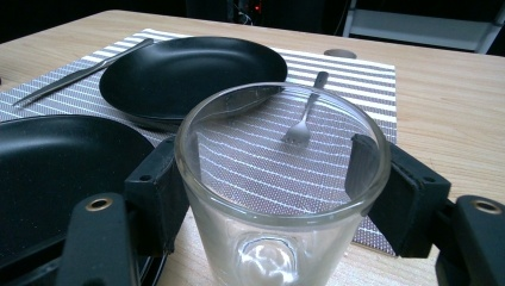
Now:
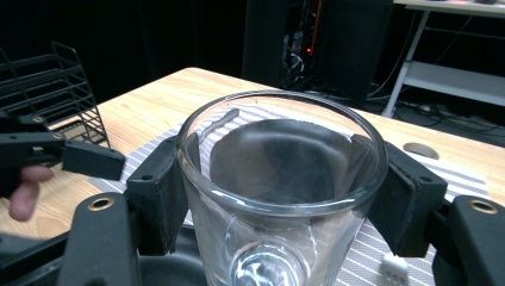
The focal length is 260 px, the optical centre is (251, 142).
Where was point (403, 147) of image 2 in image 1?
[324, 52]
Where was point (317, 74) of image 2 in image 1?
hidden
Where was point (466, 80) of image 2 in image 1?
[405, 23]
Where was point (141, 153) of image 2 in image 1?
[40, 81]
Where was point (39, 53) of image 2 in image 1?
out of view
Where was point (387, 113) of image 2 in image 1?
hidden
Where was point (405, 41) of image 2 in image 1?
out of view
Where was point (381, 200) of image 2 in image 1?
on the gripper
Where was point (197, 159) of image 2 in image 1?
moved
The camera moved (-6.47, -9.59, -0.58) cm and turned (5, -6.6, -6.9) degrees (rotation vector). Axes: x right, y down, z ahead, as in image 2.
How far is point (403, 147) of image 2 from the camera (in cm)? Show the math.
Same point in image 1: (324, 52)
Lens distortion: small
With the camera's turn undone = (324, 52) rotated by (-5, 6.6, 6.9) degrees = (364, 85)
Shift in y = 85 - 147 = -62 px
Pixels from centre = 85 - 142 = -57 px
Depth = (focal length × move down - pixels from centre × move ahead) / shift = (260 × (-9.59) - (-57) × (-0.58)) / (-62) = (-2493.4 - 33.06) / (-62) = -2526.46 / (-62) = 40.7 cm
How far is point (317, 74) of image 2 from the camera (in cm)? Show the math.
Same point in image 1: hidden, so can't triangulate
Depth ≈ 200.9 cm
